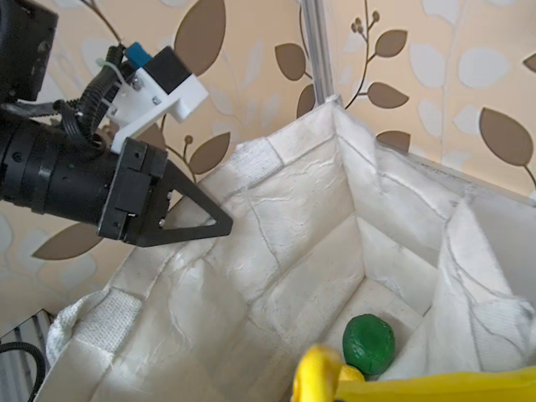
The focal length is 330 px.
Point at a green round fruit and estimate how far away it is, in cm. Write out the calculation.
Location: (368, 343)
Edge pixels: (342, 345), (395, 345)
Span in the image = 395 - 342 = 53 px
True span ~ 6.3 cm
Distance = focal length * true span / span in the image = 330 * 6.3 / 53 = 39.2 cm
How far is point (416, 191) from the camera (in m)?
0.246
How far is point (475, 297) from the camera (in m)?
0.207
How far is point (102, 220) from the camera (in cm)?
21.6
